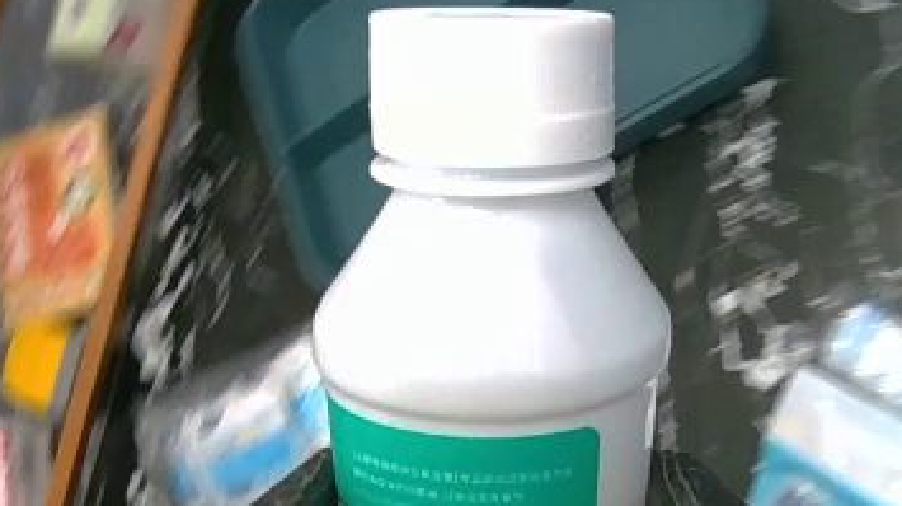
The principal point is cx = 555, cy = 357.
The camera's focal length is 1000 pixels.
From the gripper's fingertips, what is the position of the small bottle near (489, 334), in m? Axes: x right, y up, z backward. (0.001, 0.019, 0.039)
